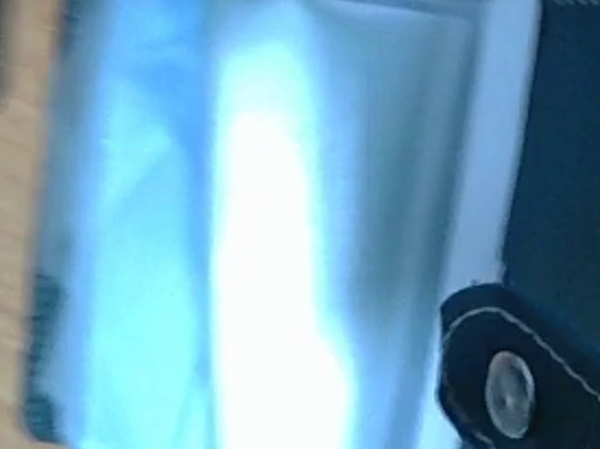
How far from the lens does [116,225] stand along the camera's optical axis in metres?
0.154

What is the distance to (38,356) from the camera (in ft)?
0.566

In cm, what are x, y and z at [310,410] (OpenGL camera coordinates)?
(0.2, -3.2, -14.7)

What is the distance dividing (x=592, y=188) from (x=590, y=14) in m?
0.026

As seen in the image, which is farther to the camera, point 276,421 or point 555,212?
point 276,421

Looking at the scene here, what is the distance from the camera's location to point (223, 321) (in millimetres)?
148

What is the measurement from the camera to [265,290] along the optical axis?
14.5 cm

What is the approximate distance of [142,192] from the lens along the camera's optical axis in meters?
0.151

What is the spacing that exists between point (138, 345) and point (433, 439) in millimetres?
55

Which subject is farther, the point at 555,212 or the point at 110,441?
the point at 110,441

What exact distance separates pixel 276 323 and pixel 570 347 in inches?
2.64

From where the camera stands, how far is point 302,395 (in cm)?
14.7

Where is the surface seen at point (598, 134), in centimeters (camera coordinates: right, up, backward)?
(4.1, 1.2, -11.6)

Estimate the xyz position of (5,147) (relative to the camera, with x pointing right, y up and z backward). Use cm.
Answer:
(-6.0, 1.6, -18.0)

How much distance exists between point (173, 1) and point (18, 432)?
0.336 feet

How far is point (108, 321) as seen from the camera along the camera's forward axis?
0.157m

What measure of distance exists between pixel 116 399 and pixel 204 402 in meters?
0.018

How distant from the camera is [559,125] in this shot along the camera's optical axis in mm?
125

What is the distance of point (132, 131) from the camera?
0.150 meters
